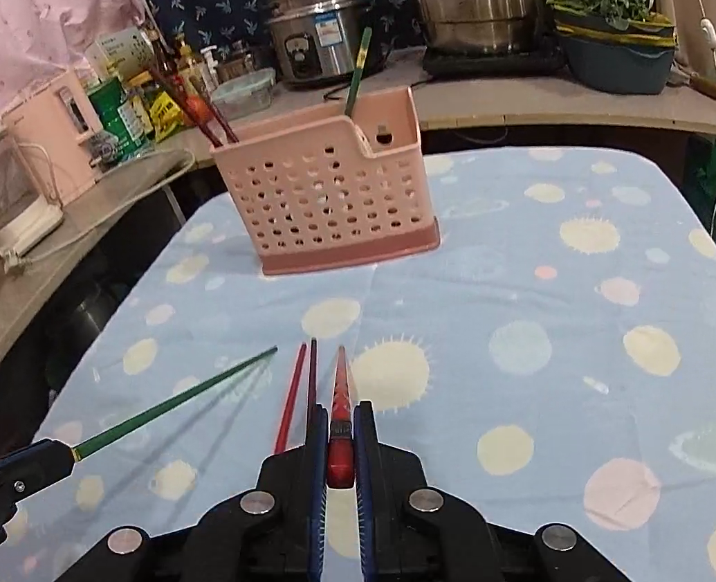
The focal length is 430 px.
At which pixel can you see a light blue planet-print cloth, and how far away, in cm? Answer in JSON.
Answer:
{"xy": [582, 374], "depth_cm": 25.9}

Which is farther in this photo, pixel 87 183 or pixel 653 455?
pixel 87 183

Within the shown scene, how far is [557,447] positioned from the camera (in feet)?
0.743

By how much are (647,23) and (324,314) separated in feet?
2.225

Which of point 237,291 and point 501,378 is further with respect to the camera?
point 237,291

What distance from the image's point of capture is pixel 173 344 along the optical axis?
0.395m

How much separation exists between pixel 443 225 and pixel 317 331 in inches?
6.90

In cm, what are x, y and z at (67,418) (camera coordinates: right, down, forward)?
(-29.5, 12.6, 34.9)

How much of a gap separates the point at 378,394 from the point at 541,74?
72.3cm

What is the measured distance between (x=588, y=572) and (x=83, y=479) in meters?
0.378

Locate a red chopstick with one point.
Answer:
(341, 395)

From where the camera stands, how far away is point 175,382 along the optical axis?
1.161 feet

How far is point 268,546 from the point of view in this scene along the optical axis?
6.6 centimetres

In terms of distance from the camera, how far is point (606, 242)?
352mm

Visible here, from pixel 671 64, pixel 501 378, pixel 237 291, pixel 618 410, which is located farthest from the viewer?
pixel 671 64

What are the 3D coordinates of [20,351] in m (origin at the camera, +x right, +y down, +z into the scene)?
(-0.655, 0.108, 0.638)

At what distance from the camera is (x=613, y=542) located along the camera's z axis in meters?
0.172

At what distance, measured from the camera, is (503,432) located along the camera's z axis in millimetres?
246

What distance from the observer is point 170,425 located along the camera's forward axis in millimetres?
316
